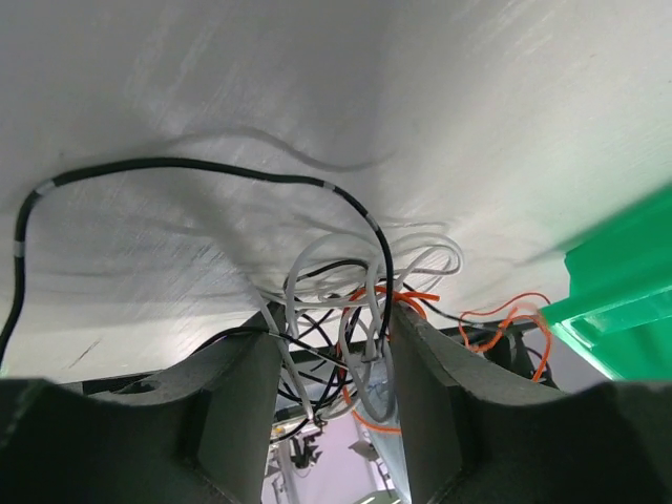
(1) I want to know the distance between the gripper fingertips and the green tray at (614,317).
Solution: Roughly 5.6 in.
